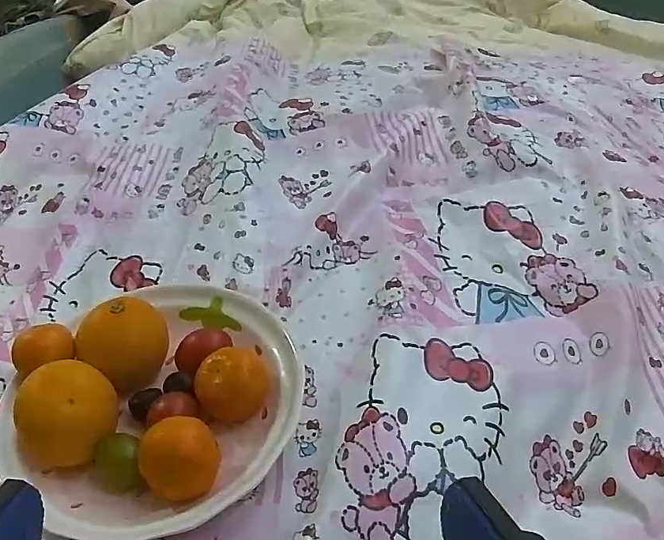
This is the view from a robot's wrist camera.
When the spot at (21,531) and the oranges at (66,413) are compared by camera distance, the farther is the oranges at (66,413).
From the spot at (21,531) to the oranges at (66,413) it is seven inches.
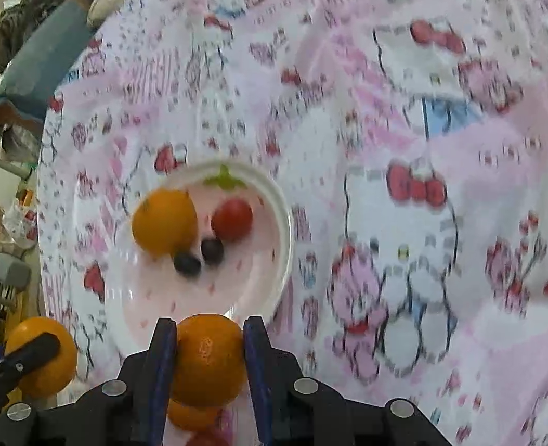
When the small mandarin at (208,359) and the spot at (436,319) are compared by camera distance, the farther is the spot at (436,319).
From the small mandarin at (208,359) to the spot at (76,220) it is thirteen inches.
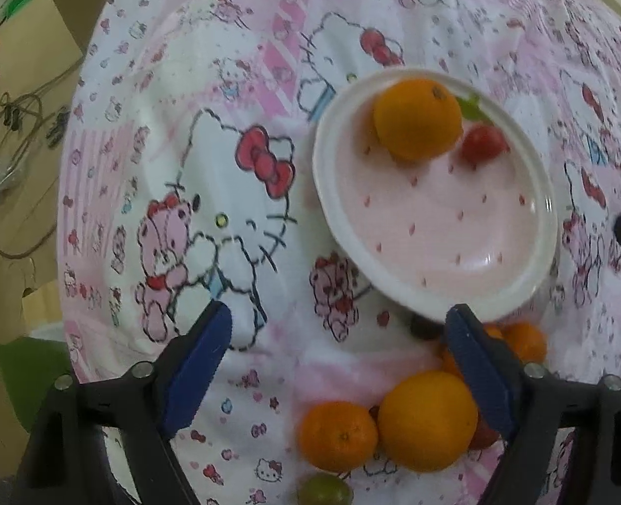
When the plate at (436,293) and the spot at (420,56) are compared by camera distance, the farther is the spot at (420,56).
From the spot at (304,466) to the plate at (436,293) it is five inches.
